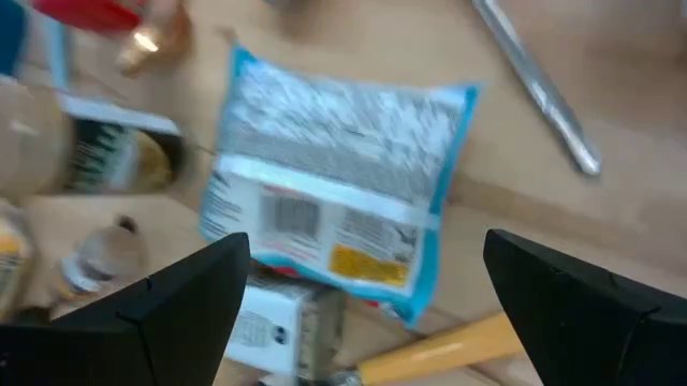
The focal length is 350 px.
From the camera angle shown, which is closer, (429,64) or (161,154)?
(429,64)

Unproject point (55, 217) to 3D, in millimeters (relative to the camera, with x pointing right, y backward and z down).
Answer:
(-260, -313, 24)

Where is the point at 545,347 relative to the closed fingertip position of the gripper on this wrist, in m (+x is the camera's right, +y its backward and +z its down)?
(0.041, 0.022, 0.021)

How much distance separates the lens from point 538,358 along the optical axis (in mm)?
90

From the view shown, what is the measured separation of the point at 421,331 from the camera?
0.623 feet

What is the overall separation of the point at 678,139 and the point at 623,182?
0.087ft

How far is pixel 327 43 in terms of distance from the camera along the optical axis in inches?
8.30

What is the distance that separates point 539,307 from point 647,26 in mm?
147

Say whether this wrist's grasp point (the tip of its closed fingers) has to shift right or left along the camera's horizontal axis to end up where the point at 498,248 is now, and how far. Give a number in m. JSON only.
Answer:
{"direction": "right", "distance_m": 0.038}

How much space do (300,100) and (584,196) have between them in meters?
0.14

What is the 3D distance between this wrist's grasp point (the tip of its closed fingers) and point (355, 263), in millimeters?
58

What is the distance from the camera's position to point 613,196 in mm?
157

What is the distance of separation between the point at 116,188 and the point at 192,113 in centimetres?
7.7

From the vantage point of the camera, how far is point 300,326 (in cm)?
17.2

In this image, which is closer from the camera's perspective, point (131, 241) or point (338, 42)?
point (338, 42)

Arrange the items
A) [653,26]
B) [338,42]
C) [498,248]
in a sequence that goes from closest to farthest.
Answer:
1. [498,248]
2. [653,26]
3. [338,42]

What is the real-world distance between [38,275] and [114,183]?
212 mm

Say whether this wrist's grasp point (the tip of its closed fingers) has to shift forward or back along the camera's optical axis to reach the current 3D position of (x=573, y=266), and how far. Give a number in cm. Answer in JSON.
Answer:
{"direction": "back", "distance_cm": 2.8}

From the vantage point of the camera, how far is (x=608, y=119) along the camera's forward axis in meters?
0.16

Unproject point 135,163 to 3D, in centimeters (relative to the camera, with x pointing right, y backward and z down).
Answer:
(-12.1, -20.3, -1.6)

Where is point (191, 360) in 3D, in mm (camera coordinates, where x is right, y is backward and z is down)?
(-32, -74, 36)

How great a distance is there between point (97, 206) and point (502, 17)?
32.6 centimetres

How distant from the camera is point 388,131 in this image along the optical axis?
15.4 cm

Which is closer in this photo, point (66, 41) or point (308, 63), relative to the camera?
point (308, 63)

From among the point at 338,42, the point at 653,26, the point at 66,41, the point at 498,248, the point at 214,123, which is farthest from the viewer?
the point at 66,41

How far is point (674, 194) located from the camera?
0.15 metres

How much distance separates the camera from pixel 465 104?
0.15m
